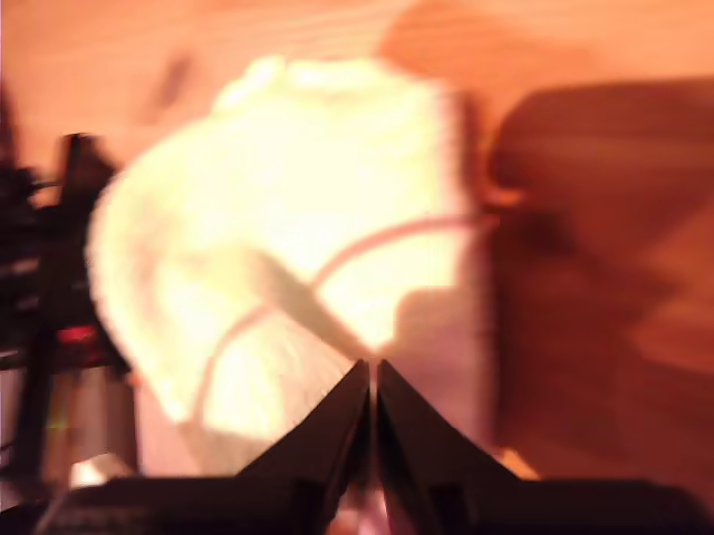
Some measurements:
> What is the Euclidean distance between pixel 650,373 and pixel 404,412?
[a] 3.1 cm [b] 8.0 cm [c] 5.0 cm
[b]
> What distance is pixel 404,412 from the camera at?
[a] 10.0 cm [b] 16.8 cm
[a]
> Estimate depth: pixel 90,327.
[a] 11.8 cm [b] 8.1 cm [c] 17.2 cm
[c]
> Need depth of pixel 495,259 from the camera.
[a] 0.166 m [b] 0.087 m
[a]
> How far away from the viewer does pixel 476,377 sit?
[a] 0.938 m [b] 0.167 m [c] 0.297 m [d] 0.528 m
[b]
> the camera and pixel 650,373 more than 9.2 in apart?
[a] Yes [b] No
[b]
